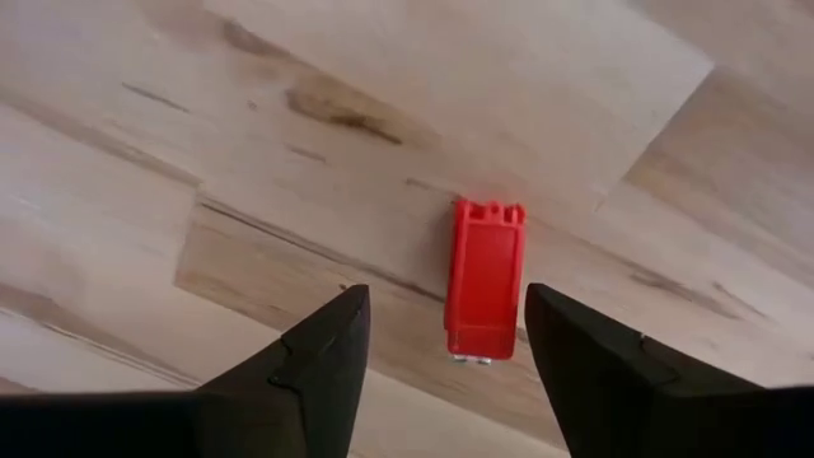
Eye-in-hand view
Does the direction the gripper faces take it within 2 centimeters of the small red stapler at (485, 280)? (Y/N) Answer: Y
